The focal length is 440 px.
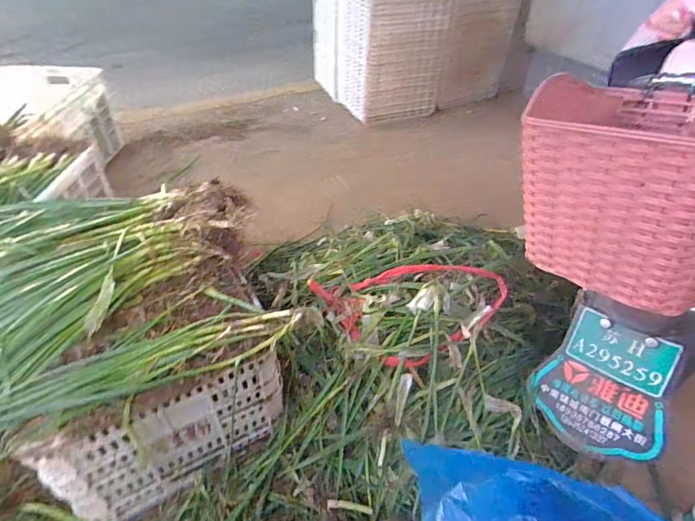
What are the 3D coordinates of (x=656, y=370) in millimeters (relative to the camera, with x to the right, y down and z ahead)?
(471, 168, 664)

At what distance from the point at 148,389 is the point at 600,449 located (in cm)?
74.9

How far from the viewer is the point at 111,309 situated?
0.759 m

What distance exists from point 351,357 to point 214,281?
1.006 feet

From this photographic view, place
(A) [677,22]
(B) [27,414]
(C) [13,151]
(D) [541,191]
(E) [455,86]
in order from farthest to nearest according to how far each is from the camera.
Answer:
1. (E) [455,86]
2. (C) [13,151]
3. (A) [677,22]
4. (B) [27,414]
5. (D) [541,191]

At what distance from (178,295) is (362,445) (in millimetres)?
460

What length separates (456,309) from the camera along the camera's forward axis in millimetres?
842

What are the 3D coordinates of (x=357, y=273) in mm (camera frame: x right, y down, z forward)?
(22, 29, 964)

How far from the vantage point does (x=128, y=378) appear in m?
0.688

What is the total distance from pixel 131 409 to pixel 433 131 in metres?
1.450

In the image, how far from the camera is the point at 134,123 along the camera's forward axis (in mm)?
1835

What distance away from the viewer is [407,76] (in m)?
1.566

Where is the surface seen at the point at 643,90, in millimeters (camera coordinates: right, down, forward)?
(405, -233, 597)

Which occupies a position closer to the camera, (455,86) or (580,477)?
(580,477)

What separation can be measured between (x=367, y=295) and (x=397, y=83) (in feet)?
3.282

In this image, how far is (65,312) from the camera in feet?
2.419

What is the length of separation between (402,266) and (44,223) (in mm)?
743

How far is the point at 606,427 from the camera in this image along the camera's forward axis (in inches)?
28.66

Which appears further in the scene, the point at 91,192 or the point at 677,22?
the point at 91,192

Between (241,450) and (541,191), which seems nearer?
(541,191)

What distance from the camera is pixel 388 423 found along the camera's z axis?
32.55 inches

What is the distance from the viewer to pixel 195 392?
73.1 centimetres

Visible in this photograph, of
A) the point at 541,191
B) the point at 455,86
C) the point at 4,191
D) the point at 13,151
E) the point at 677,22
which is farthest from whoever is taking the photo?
the point at 455,86
